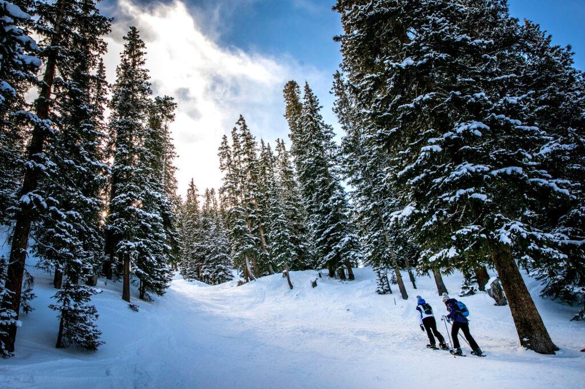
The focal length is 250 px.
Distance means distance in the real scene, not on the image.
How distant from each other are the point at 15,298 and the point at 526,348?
1571 cm

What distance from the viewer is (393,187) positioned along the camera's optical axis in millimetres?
10820

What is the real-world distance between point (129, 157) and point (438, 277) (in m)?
22.1

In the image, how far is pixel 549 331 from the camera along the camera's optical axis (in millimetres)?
9758

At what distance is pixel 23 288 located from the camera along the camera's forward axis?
1174 centimetres

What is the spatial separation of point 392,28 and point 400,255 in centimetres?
1612

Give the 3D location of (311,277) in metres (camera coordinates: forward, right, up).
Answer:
(25.89, 1.90, -8.50)

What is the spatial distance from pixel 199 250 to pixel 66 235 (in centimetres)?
3607

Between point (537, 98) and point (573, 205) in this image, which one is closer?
point (573, 205)

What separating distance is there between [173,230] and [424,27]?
24.8 m

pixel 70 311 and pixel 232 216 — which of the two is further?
pixel 232 216

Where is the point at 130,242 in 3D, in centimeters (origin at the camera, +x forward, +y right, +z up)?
(1612, -1032, -308)

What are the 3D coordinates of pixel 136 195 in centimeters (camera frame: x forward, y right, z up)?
(1641, -1009, -6)

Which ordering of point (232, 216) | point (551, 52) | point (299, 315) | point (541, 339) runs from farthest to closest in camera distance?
point (232, 216) > point (299, 315) > point (551, 52) > point (541, 339)

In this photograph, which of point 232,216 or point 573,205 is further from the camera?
point 232,216

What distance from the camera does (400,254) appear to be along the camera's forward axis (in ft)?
66.5

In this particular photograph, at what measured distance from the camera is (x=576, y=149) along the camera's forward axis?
1095 centimetres

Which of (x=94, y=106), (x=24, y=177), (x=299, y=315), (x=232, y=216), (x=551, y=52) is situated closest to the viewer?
(x=24, y=177)

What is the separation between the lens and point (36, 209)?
27.7 ft

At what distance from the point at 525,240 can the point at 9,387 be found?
1318 cm

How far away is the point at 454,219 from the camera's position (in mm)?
8906

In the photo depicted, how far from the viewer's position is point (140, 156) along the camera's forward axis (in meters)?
17.5

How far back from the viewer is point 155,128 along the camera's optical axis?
79.5 ft
